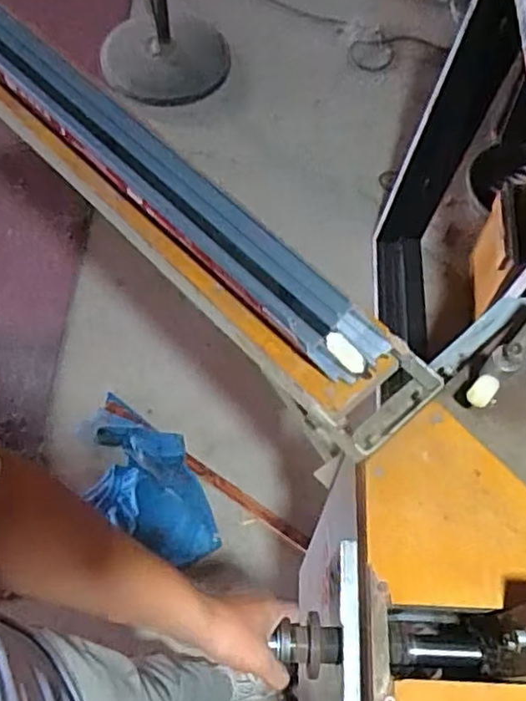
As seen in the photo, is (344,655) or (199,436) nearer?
(344,655)

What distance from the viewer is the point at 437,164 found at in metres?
1.68

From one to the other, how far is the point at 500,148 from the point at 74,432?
144.4 centimetres

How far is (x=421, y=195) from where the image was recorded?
5.749 feet

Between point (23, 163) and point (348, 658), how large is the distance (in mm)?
1938

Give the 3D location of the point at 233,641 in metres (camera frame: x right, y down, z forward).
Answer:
(-0.027, 0.263, 0.558)

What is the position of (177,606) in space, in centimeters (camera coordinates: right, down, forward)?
(-7.5, 22.3, 54.2)

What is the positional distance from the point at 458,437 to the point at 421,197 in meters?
1.22

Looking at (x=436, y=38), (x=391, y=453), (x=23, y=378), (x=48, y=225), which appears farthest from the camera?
(x=436, y=38)

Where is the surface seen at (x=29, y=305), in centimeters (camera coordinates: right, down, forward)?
(-67.1, -12.4, 188.3)

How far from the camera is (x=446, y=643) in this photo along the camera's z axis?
2.017 feet

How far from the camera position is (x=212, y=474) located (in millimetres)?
1561

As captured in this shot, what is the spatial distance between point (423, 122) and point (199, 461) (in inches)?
38.07

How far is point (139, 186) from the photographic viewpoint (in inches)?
28.96

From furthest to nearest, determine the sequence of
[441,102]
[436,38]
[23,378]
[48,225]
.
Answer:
1. [436,38]
2. [48,225]
3. [23,378]
4. [441,102]

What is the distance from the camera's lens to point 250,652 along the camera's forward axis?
1.848ft

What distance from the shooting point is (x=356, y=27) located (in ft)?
8.28

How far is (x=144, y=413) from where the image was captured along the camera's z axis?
167.8 cm

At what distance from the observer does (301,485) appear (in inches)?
58.81

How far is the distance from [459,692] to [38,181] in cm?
192.1

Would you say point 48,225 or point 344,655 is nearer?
point 344,655

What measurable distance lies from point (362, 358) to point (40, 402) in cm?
126.8

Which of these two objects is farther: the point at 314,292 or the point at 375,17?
the point at 375,17
